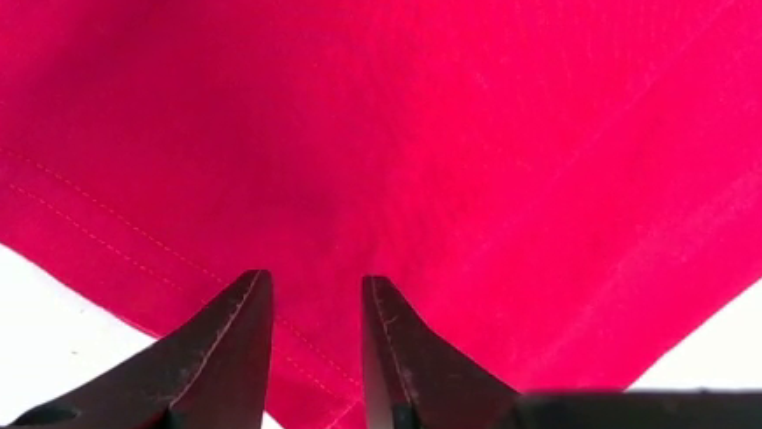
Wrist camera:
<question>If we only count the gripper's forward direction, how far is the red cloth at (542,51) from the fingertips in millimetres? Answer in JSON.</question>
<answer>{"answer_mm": 51}</answer>
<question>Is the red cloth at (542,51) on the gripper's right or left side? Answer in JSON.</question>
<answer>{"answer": "right"}</answer>
